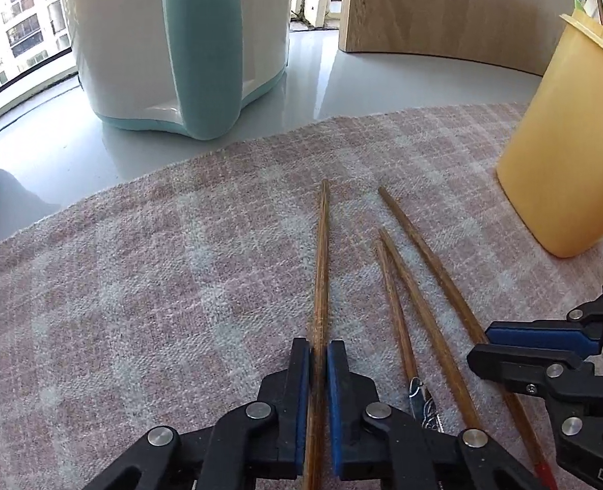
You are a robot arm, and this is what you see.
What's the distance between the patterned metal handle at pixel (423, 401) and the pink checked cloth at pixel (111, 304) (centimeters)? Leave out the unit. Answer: 14.4
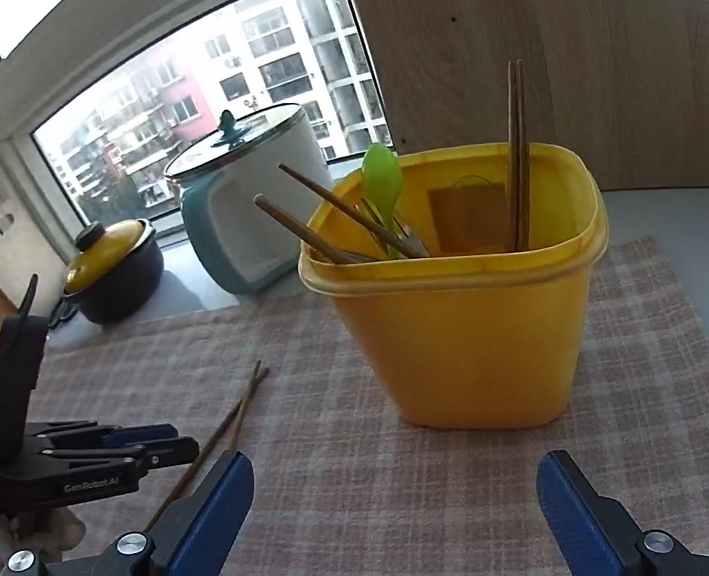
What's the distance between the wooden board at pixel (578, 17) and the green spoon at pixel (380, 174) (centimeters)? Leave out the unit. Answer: 29.3
